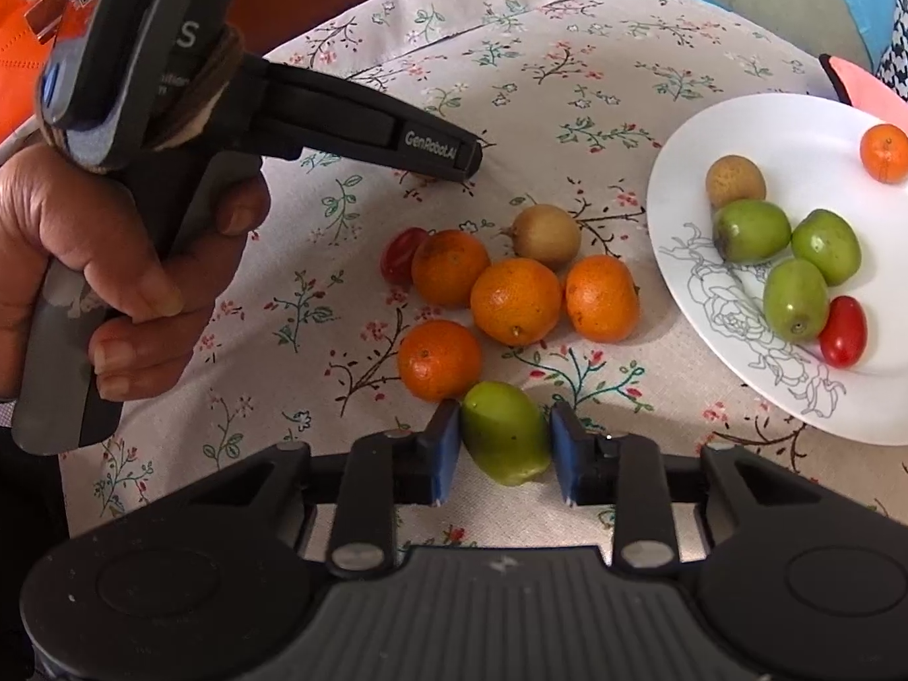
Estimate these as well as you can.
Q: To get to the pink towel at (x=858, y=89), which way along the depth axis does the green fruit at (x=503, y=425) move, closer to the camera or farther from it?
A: Farther
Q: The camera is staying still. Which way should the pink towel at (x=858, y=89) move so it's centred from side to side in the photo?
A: Left
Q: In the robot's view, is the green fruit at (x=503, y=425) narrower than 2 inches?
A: Yes
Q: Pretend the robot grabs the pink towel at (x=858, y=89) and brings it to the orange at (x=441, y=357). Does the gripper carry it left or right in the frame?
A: Left
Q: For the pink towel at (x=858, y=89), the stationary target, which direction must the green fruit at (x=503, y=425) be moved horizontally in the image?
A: Right
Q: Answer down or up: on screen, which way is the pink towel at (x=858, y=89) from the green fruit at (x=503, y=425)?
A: Up
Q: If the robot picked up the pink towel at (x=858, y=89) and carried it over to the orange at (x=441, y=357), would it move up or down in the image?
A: Down
